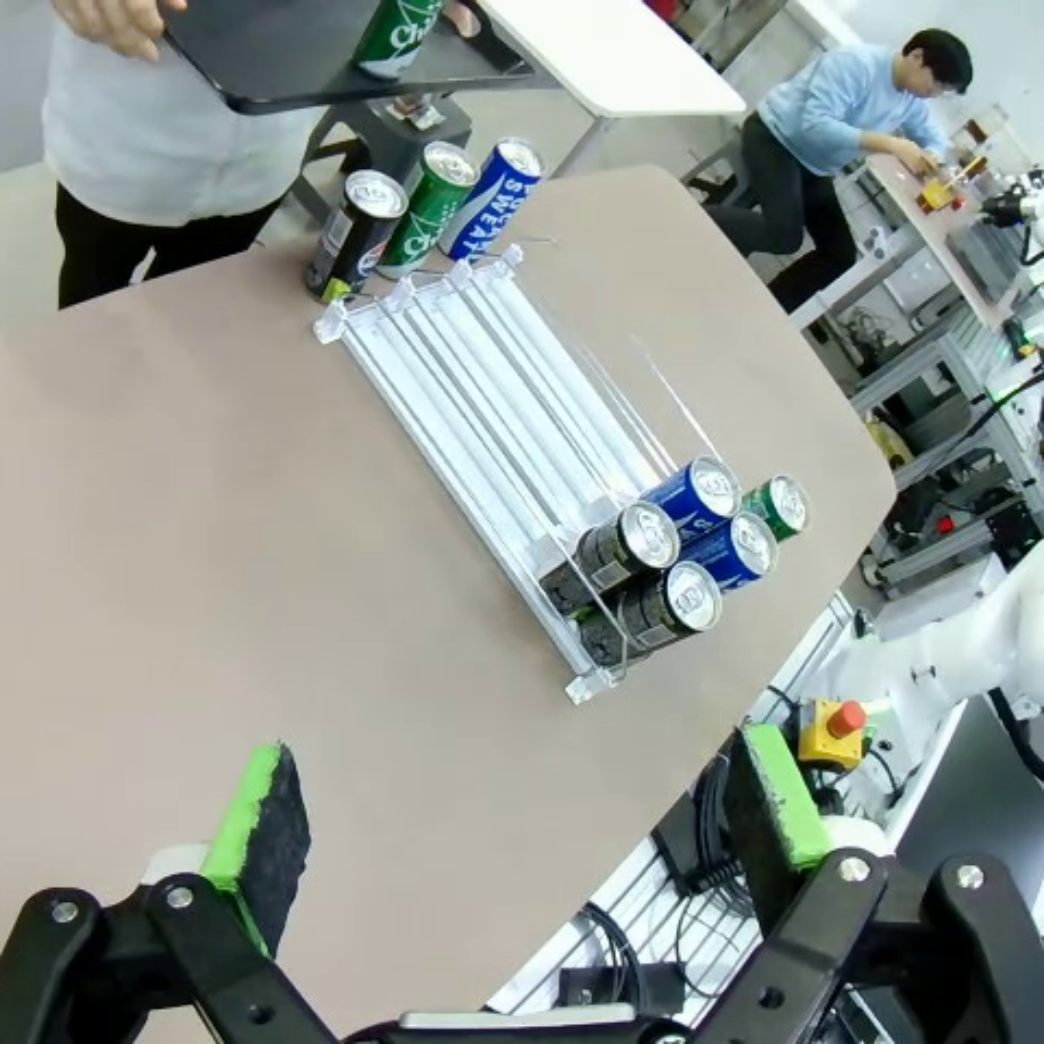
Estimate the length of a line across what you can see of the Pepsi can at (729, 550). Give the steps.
Physical size: about 4.7 cm
Edge pixels: (717, 529), (748, 581)
Size in pixels = sqrt((748 - 717)^2 + (581 - 529)^2) = 61 px
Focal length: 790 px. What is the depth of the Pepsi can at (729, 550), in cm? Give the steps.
Distance = focal length * physical size / size in pixels = 790 * 4.7 / 61 = 60.9 cm
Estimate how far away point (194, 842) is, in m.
0.449
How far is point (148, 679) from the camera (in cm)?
47.6
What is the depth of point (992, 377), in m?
1.945
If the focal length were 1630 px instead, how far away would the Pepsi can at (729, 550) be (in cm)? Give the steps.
Distance = focal length * physical size / size in pixels = 1630 * 4.7 / 61 = 125.6 cm
